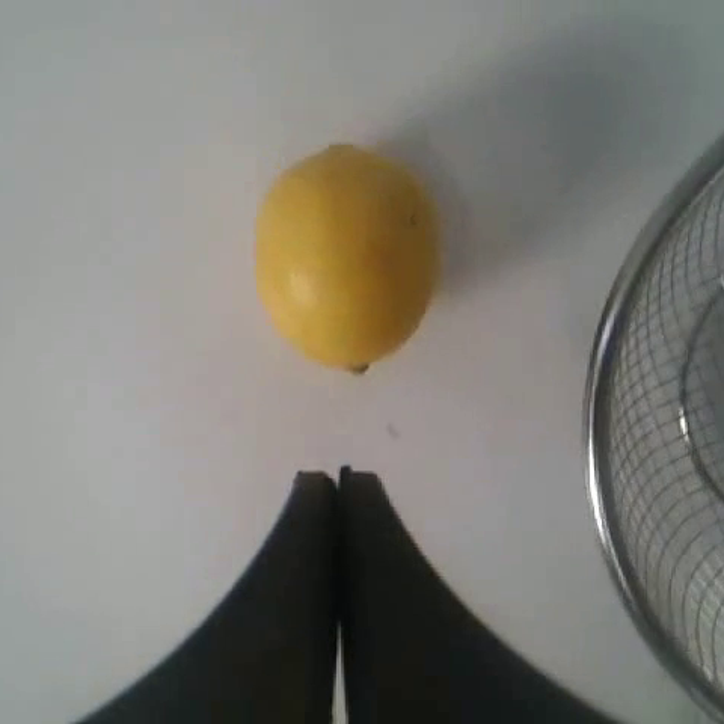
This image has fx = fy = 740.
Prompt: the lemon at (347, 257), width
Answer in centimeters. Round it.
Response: Something like 5 centimeters.

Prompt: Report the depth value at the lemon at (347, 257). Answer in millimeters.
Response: About 206 millimeters.

